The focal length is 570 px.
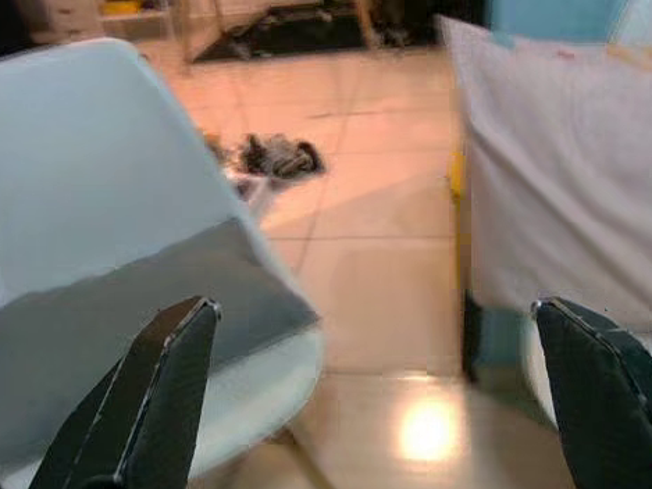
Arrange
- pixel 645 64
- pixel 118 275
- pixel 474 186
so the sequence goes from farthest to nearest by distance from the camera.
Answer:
pixel 118 275 > pixel 474 186 > pixel 645 64

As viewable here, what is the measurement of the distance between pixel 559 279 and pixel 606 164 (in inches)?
5.51

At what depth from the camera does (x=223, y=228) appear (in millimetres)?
883

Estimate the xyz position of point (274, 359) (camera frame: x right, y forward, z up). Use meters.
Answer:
(-0.067, 0.758, -0.150)

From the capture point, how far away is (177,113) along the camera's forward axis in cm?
86.8

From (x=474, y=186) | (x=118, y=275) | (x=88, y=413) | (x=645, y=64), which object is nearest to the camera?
(x=88, y=413)

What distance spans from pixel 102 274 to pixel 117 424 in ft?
2.74

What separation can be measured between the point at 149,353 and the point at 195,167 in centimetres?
82.0

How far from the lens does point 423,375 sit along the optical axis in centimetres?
120.3

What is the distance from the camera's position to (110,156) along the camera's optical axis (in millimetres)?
851

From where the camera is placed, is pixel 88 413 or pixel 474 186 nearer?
pixel 88 413

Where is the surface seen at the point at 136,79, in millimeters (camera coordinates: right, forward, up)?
(-278, 854, 243)

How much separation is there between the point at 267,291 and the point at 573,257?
37.9 centimetres

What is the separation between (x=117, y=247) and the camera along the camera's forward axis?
33.81 inches

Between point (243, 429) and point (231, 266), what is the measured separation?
224 mm

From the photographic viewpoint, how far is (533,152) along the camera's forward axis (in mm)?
619

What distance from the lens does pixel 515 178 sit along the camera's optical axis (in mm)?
637

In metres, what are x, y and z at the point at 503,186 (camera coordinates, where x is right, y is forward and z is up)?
(0.202, 0.650, 0.066)

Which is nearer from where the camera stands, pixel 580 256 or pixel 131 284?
pixel 580 256

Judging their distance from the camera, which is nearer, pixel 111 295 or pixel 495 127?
pixel 495 127

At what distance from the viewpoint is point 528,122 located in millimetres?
616

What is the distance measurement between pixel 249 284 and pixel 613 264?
17.52 inches

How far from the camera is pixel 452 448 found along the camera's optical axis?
1059 millimetres
